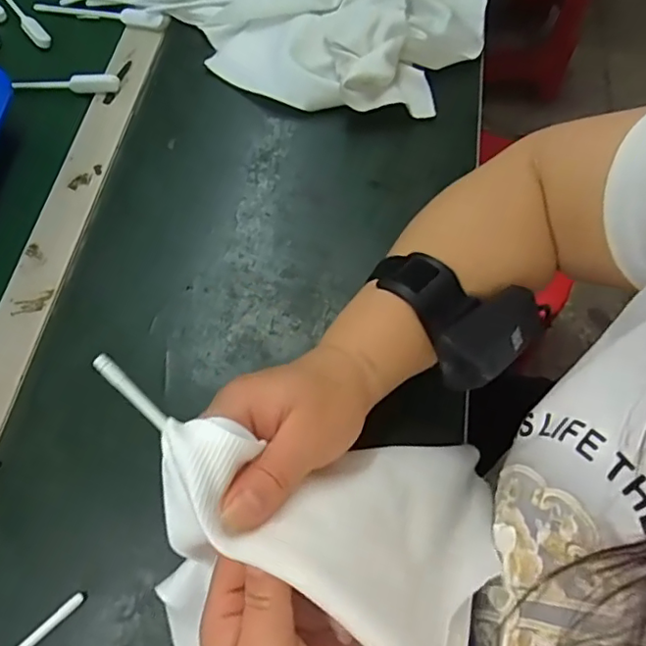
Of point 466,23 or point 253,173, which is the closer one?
point 253,173

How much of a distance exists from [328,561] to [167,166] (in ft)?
1.087

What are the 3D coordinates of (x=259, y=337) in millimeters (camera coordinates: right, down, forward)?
(-46, 9, 393)

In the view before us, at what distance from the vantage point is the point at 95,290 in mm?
394

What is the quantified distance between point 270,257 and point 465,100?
0.745 ft

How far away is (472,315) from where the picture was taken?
12.70 inches

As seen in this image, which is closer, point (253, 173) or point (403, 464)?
point (403, 464)

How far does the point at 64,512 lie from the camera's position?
0.341 meters

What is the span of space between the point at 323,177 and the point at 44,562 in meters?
0.326

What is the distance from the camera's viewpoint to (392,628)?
0.255 metres

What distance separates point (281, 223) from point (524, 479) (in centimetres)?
23.9

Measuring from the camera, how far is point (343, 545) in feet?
0.861

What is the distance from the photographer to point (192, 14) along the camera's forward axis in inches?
19.88

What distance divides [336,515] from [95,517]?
16.3 centimetres

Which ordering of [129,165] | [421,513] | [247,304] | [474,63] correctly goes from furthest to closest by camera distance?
[474,63], [129,165], [247,304], [421,513]

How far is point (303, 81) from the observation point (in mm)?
456

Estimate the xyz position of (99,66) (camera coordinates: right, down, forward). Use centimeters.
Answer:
(-21.6, -24.8, 50.2)

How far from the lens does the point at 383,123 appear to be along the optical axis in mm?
459

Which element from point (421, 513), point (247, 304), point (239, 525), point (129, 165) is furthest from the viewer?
point (129, 165)

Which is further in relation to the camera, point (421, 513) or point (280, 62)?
point (280, 62)

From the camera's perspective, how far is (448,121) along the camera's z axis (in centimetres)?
47.5

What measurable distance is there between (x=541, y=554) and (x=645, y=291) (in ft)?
0.450

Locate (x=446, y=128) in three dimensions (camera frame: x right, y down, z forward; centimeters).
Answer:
(10.3, -16.6, 47.4)
